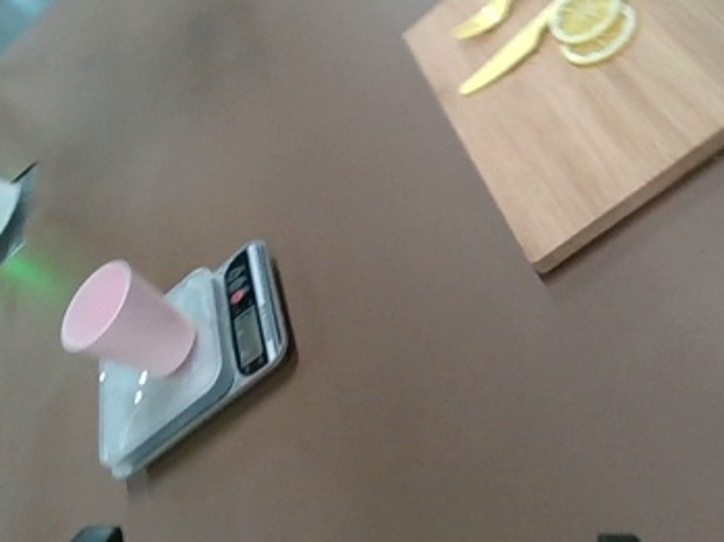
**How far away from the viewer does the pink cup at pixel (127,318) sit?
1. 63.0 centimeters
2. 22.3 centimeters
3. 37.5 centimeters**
1

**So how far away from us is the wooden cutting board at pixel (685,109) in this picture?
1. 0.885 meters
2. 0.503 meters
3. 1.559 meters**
2

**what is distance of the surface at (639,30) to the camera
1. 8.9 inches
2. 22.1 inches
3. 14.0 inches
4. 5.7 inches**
2

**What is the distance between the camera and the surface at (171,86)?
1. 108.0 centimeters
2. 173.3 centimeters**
1

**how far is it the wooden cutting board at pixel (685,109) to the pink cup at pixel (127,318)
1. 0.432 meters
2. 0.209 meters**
1

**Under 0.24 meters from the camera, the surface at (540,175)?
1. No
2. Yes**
1

